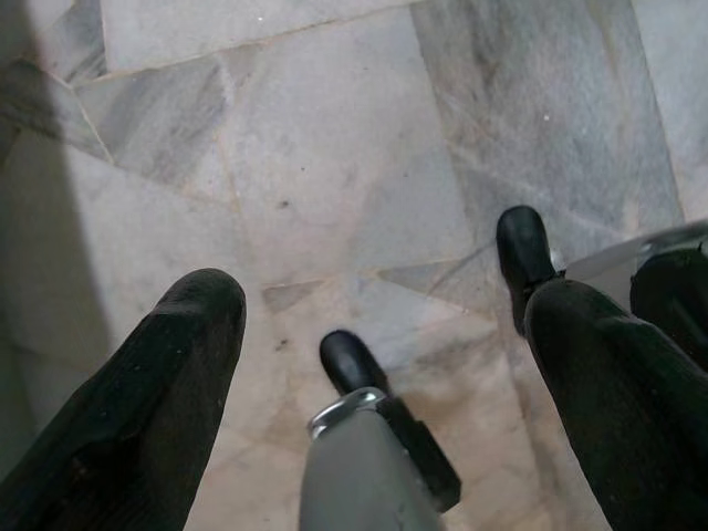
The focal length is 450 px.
Q: Could you estimate how far the surface at <509, 339> is from the camera in cm? Roughly is fine.
A: 66 centimeters
Q: Tell me how far into the scene the surface at <500, 42> sits, measured from the camera. (Unit: cm) Roughly is fine.
A: 64 centimeters
Q: how far away is the surface at <336, 393> from the camera in this shot
(Unit: cm) Roughly is fine.
A: 66 centimeters
Q: does the surface at <47, 68> sit further than 32 centimeters away from the lens
Answer yes or no.
A: yes
Q: Can you tell how far the surface at <415, 254> is from the camera in cm? Roughly is fine.
A: 66 centimeters
Q: Tell me the distance from the viewpoint to the surface at <384, 178>. (Unit: cm) Roughly is fine.
A: 65 centimeters
Q: what is distance between the surface at <415, 254> and the surface at <509, 339>
(Unit: cm) Roughly is fine.
A: 19 centimeters
Q: What's the depth to the surface at <196, 194> in cm? Roughly is fine.
A: 64 centimeters
